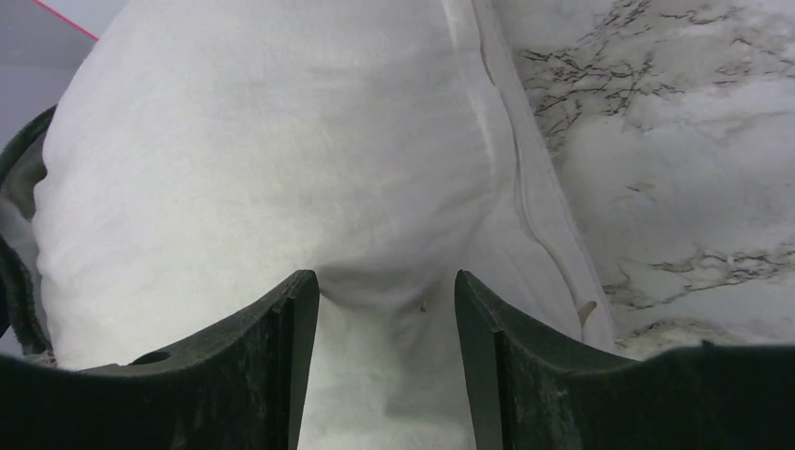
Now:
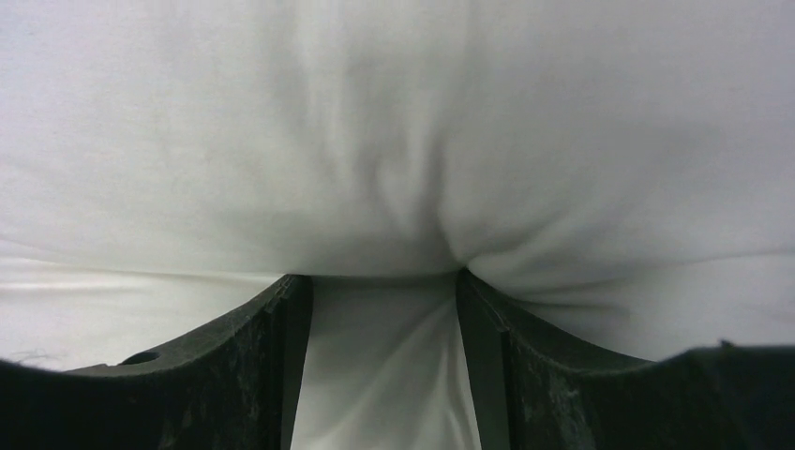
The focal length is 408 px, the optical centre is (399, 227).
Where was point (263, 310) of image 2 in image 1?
on the gripper
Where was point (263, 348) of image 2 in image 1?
on the gripper
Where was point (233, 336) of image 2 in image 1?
on the gripper
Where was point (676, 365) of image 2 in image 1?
on the gripper
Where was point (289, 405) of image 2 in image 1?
on the gripper
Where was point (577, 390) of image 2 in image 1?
on the gripper
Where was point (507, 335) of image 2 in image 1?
on the gripper
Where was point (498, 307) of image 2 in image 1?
on the gripper
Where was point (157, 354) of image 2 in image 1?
on the gripper
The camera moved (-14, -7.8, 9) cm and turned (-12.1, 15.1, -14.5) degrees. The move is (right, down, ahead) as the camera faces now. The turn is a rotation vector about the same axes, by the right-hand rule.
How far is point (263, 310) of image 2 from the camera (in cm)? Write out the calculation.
Match in image 1: it moves with the camera, so can't triangulate
Depth by eye ≈ 10.2 cm
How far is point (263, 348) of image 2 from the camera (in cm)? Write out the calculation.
Match in image 1: it moves with the camera, so can't triangulate
Depth by eye ≈ 9.5 cm
